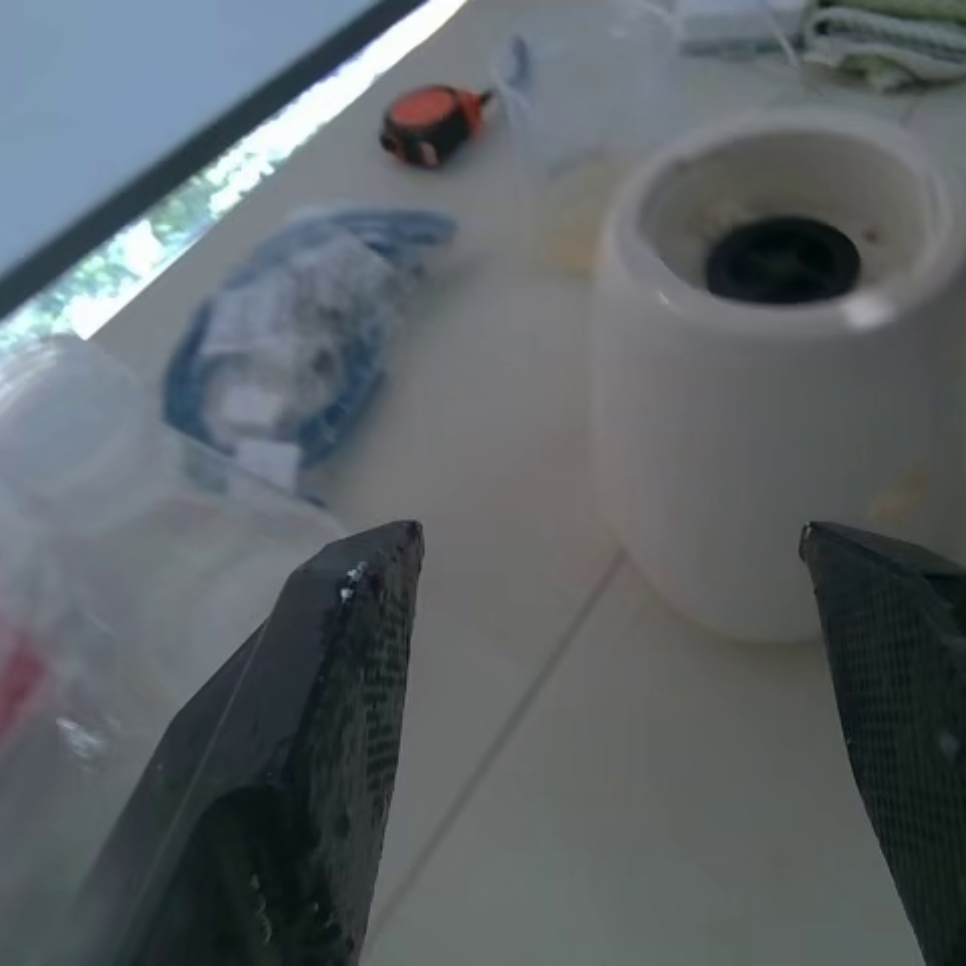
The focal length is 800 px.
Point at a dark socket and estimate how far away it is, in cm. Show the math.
Location: (781, 256)
Opposite edges: (707, 260), (860, 260)
Apparent size = 860 − 707 = 153 px
Actual size ≈ 4.5 cm
Distance from the camera = focal length × actual size / apparent size = 800 × 4.5 / 153 = 23.5 cm
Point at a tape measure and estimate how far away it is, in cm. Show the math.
Location: (431, 125)
Opposite edges: (385, 117), (474, 134)
Apparent size = √((474 − 385)² + (134 − 117)²) = 91 px
Actual size ≈ 6.0 cm
Distance from the camera = focal length × actual size / apparent size = 800 × 6.0 / 91 = 52.7 cm
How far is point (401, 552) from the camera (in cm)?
9.0
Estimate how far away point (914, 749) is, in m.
0.073
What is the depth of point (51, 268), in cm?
66.9
